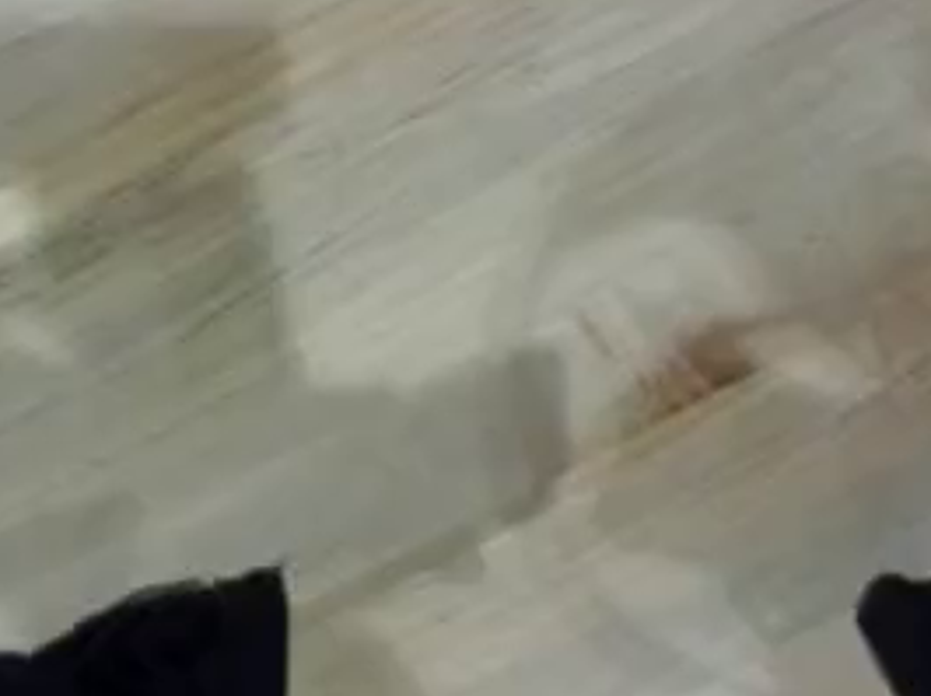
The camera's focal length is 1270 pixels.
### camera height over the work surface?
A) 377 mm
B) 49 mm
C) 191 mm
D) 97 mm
A) 377 mm

